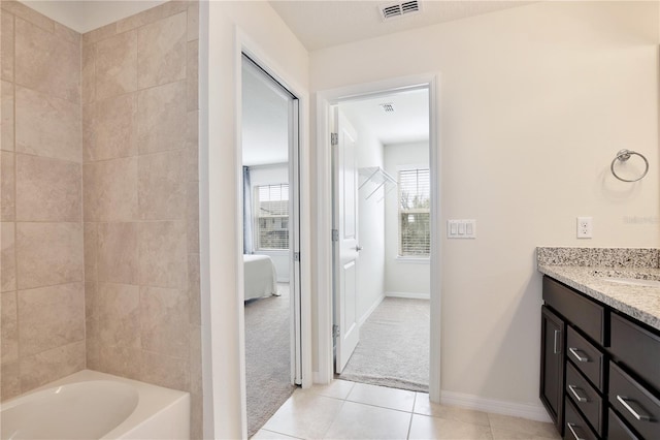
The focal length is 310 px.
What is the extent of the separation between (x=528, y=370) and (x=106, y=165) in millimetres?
2678

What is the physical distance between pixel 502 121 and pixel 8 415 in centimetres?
286

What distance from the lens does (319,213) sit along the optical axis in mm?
2229

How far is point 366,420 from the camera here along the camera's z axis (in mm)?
1849

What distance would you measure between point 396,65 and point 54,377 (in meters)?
2.65

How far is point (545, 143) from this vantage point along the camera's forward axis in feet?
5.95

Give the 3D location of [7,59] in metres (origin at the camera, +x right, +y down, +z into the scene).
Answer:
(-1.43, -0.71, 1.35)

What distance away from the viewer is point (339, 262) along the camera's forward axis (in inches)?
95.3

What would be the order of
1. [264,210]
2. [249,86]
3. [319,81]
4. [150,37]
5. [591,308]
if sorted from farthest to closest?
[264,210], [249,86], [319,81], [150,37], [591,308]

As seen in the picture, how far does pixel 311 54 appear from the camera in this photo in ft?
7.53

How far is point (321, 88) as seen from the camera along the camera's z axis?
2270 mm

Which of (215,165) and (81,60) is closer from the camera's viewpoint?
(215,165)

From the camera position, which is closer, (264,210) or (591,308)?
(591,308)

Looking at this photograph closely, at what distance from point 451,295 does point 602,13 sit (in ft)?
6.01

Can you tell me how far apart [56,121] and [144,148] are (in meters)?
0.50

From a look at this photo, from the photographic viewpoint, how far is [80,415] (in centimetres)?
144

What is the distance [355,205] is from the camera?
289cm

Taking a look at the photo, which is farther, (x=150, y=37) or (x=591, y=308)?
(x=150, y=37)

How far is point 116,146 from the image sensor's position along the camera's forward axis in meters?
1.57

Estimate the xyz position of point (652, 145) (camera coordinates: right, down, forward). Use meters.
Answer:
(1.75, -0.40, 1.65)

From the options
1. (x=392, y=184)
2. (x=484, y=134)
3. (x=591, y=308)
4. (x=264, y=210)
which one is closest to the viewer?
(x=591, y=308)

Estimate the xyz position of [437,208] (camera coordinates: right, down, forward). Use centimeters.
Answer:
(70, -8, 198)

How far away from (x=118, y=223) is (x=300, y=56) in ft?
5.22
